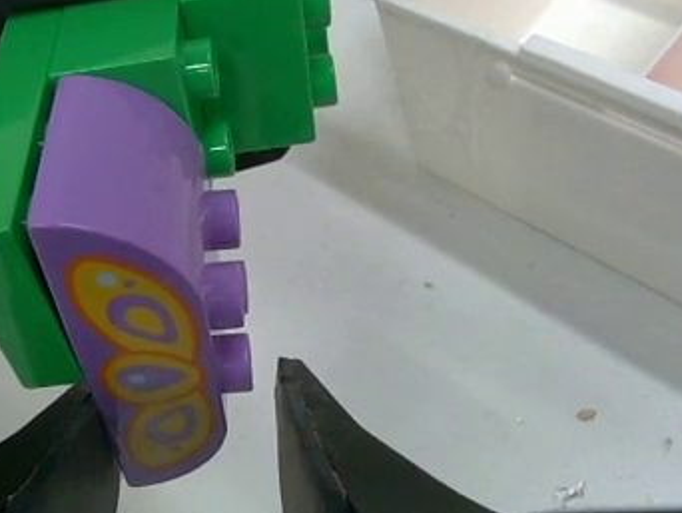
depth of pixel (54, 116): 10.4 cm.
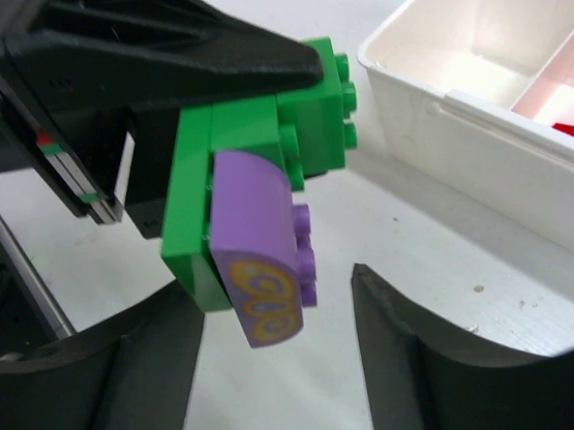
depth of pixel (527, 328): 22.9 cm.
